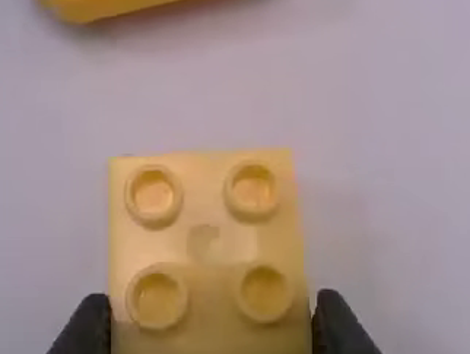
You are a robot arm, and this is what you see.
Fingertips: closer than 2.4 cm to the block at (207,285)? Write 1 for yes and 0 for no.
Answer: 1
